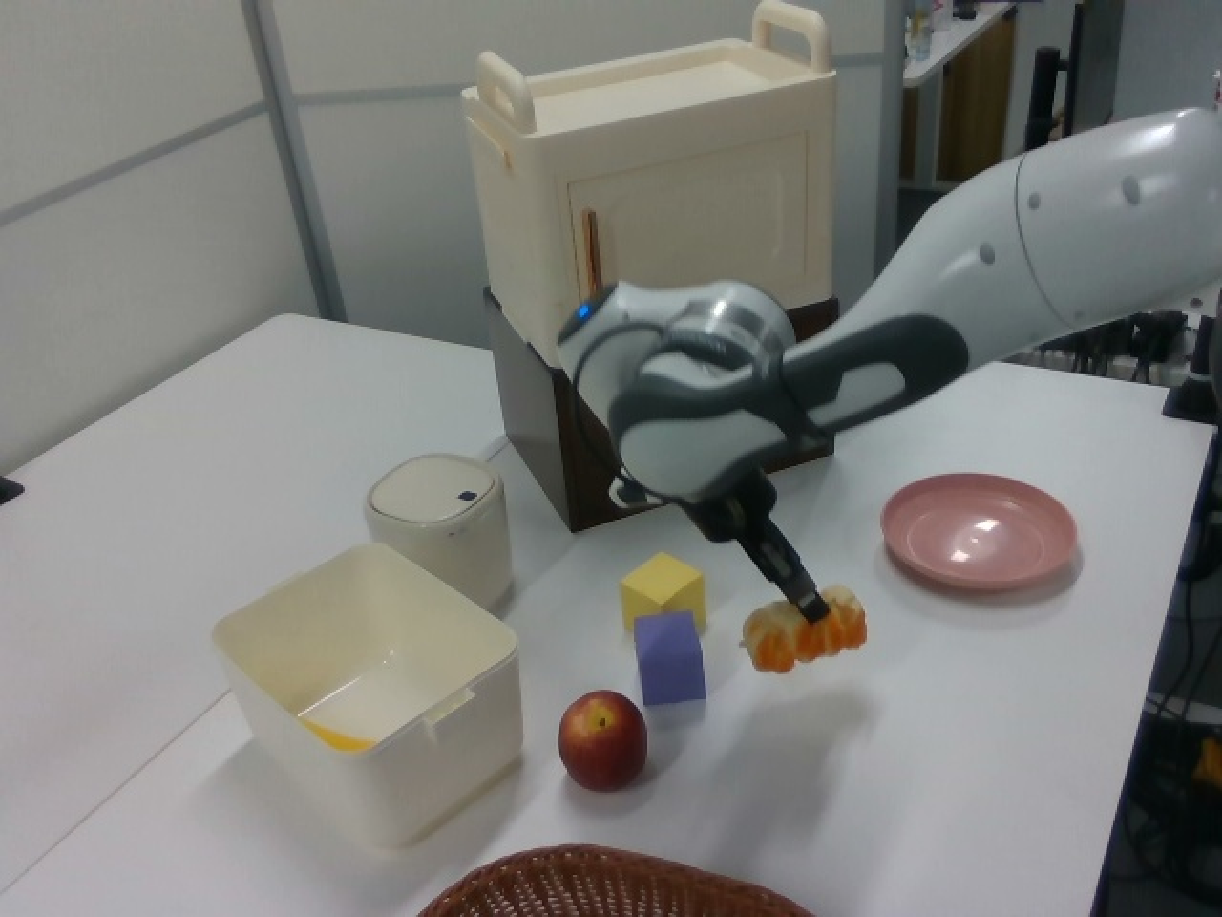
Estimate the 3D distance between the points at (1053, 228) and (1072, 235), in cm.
1.1
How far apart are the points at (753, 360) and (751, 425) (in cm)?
8.1
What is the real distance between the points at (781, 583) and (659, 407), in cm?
24.8
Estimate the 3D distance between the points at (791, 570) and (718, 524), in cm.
7.0
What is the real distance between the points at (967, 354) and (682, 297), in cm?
24.0
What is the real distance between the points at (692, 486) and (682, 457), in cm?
2.7
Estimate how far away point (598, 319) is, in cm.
86.8
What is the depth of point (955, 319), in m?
0.679
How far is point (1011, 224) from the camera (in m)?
0.657
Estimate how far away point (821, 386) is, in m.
0.716
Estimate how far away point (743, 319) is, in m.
0.829
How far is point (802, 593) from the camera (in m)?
0.992
